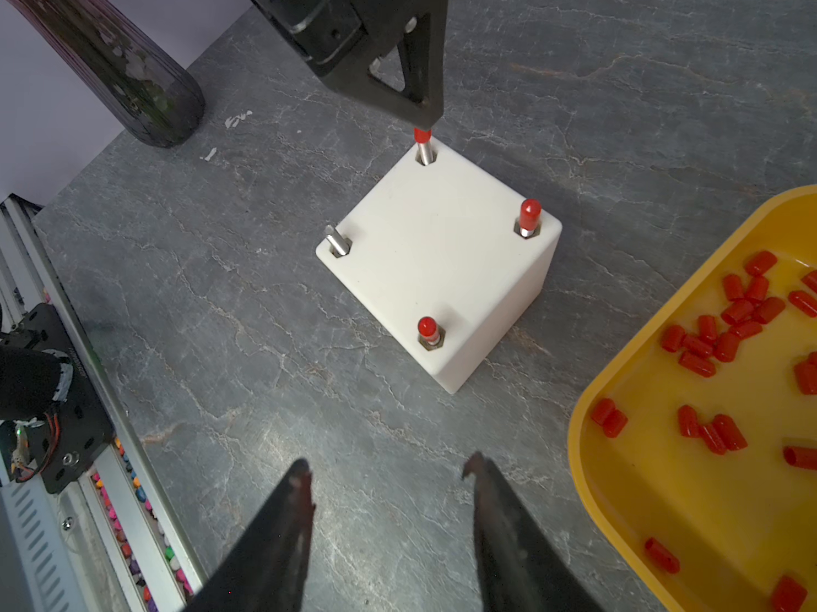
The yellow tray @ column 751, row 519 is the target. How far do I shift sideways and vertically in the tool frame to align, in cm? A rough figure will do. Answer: right by 22 centimeters, down by 14 centimeters
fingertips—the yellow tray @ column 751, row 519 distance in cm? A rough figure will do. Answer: 27 centimeters
